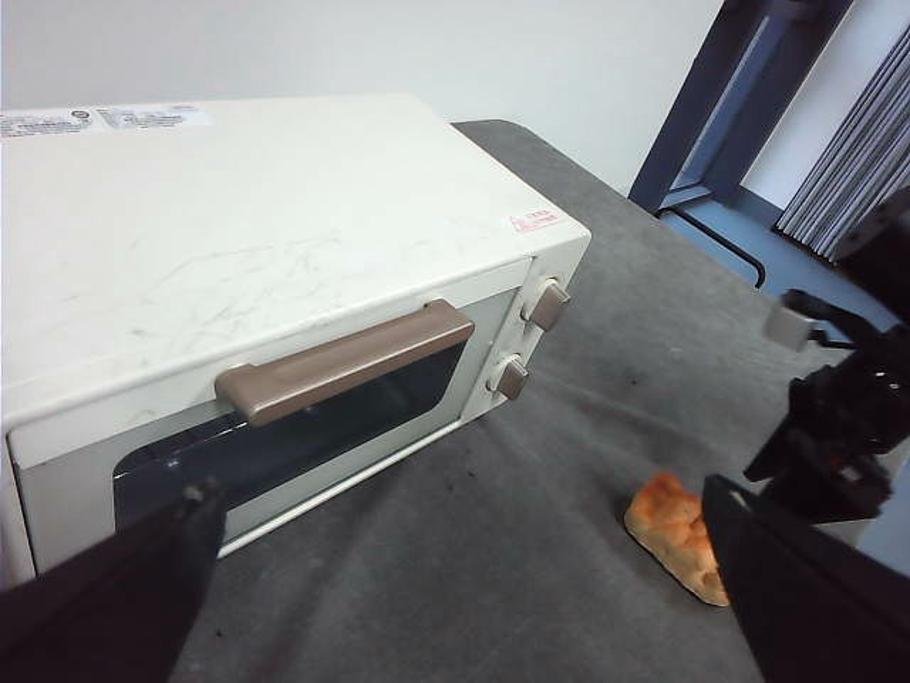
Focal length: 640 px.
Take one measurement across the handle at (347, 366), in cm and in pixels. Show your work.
Actual size ≈ 2.5 cm
Endpoints: (338, 338), (354, 386)
Size in pixels = √((354 − 338)² + (386 − 338)²) = 51 px
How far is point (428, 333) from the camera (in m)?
0.333
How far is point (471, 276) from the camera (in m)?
0.371
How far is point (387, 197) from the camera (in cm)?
39.7
